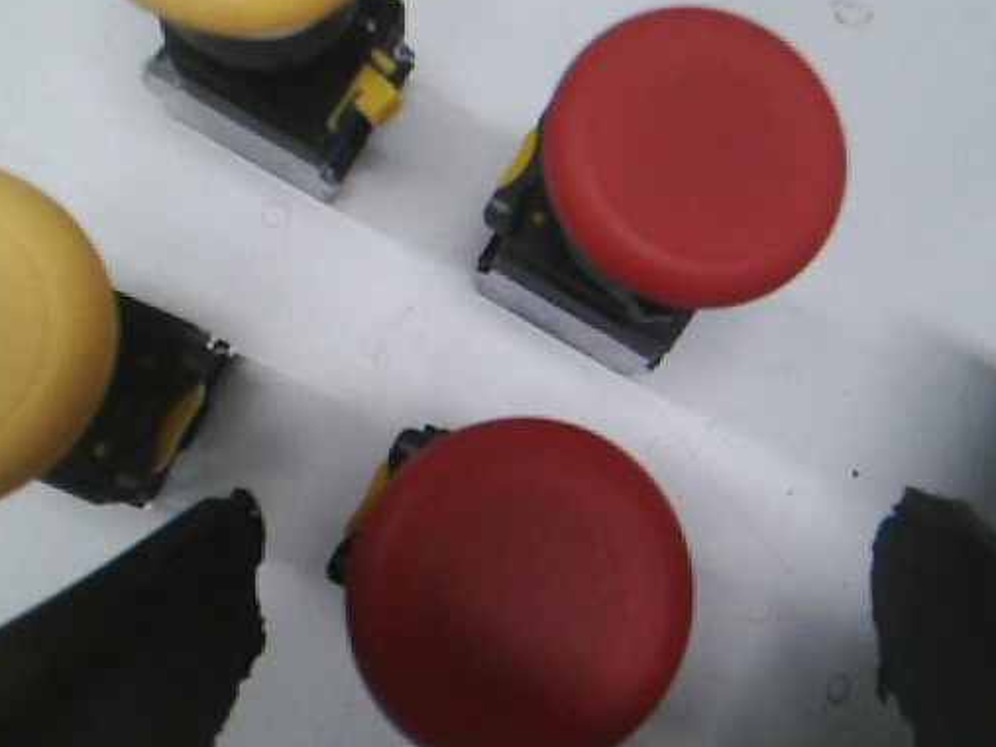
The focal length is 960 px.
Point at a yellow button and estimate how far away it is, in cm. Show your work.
Pixel: (32, 307)
Endpoints: (32, 187), (32, 478)
Apparent size = 478 − 187 = 291 px
Real size ≈ 3.1 cm
Depth = focal length × real size ÷ apparent size = 960 × 3.1 ÷ 291 = 10.2 cm
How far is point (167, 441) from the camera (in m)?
0.136
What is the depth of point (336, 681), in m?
0.171
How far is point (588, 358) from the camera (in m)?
0.188
